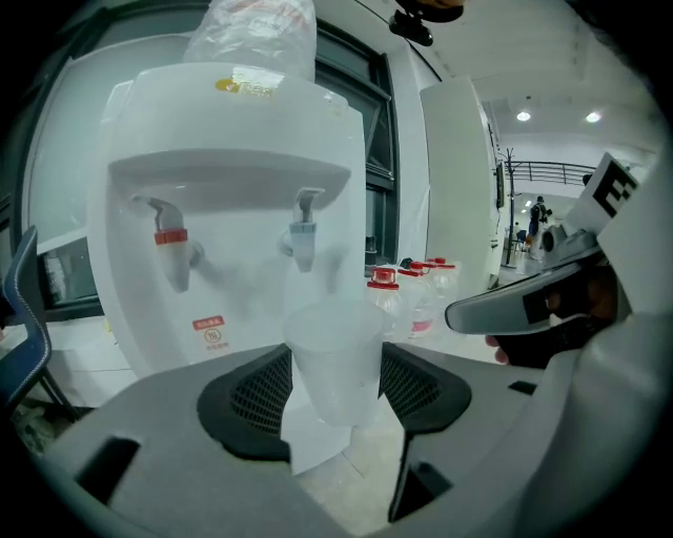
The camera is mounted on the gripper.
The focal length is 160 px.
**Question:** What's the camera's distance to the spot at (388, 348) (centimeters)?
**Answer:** 7.8 cm

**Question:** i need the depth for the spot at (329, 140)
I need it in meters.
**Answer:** 0.148 m

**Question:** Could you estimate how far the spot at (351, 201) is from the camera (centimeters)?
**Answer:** 18.9 cm

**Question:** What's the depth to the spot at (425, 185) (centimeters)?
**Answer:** 97.8 cm

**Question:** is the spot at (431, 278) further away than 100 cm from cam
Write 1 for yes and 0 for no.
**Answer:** 0

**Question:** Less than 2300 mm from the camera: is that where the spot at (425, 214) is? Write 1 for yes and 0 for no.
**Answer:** 1

